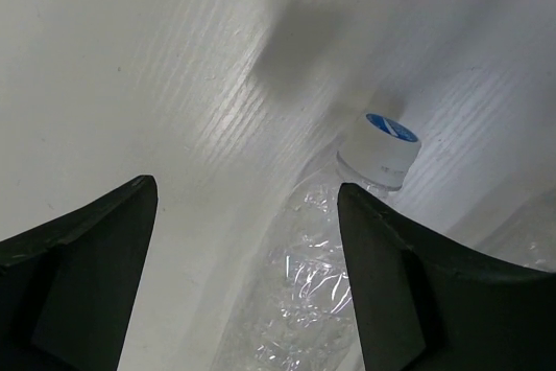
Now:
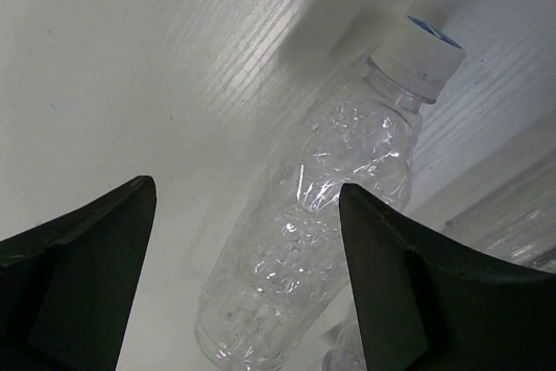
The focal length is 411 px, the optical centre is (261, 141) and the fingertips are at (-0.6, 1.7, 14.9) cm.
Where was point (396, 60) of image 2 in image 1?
[362, 154]
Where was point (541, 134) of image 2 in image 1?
[502, 198]
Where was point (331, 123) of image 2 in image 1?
[312, 203]
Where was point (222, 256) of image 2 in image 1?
[223, 341]
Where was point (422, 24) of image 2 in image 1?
[380, 121]
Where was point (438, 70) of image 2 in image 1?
[398, 163]
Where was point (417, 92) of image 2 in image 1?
[382, 183]
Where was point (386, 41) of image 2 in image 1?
[350, 136]
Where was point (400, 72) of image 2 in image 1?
[364, 167]
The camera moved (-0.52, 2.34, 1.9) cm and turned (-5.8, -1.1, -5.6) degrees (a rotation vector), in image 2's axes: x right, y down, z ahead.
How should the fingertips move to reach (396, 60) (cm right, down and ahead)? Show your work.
In image 1: (362, 154)
Lens distortion: small
Without the rotation = (362, 154) rotated by (5.8, 1.1, 5.6) degrees = (371, 123)
Parallax in y = 123 - 60 = 63 px
Pixels from centre = 123 - 141 = -18 px
Depth = (focal length * move down - pixels from centre * move ahead) / parallax = (411 * 2.34 - (-18) * 1.9) / 63 = (961.74 - (-34.2)) / 63 = 995.94 / 63 = 15.8 cm
Right of the camera = (x - centre x) * depth / focal length = (396 - 261) * 15.8 / 411 = 5.2 cm
Down from the camera = (y - centre y) * depth / focal length = (60 - 141) * 15.8 / 411 = -3.1 cm
From the fingertips = (right, down, depth) - fingertips = (5.2, -3.1, 15.8) - (-0.6, 1.7, 14.9) = (5.8, -4.8, 0.9) cm
Would closing now pinch that exact spot? no
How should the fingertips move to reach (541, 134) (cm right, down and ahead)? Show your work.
In image 1: (502, 198)
Lens distortion: small
Without the rotation = (502, 198) rotated by (5.8, 1.1, 5.6) degrees = (505, 180)
Parallax in y = 180 - 134 = 46 px
Pixels from centre = 180 - 141 = 39 px
Depth = (focal length * move down - pixels from centre * move ahead) / parallax = (411 * 2.34 - 39 * 1.9) / 46 = (961.74 - 74.1) / 46 = 887.64 / 46 = 19.3 cm
Right of the camera: about 13.3 cm
Down from the camera: about -0.4 cm
From the fingertips = (right, down, depth) - fingertips = (13.3, -0.4, 19.3) - (-0.6, 1.7, 14.9) = (13.9, -2.1, 4.4) cm
Would closing now pinch that exact spot? no
